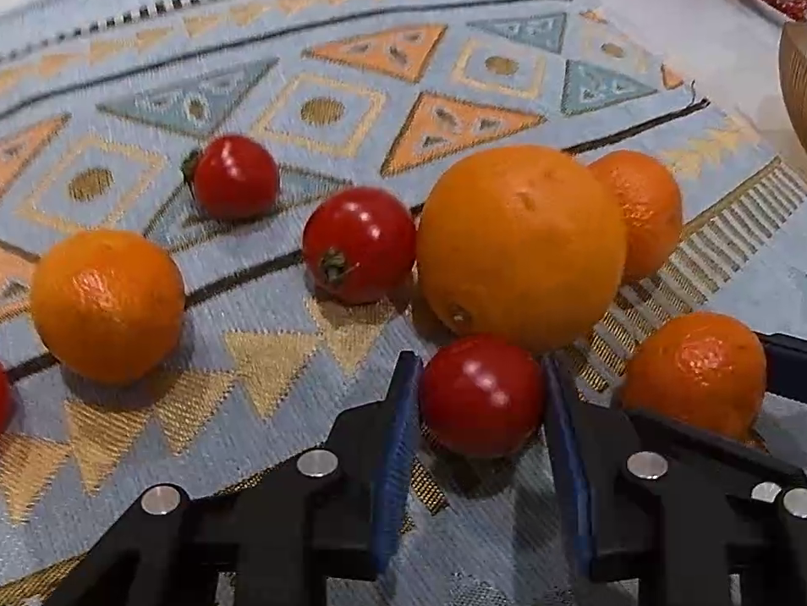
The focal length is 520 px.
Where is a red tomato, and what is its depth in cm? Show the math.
Position in the image: (480, 397)
Edges: (482, 335), (482, 457)
Size in the image = 457 - 335 = 122 px
True size ≈ 2.8 cm
Depth = focal length · true size / size in the image = 520 · 2.8 / 122 = 11.9 cm
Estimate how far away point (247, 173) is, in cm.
15.3
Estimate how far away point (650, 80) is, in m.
0.303
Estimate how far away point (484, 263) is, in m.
0.123
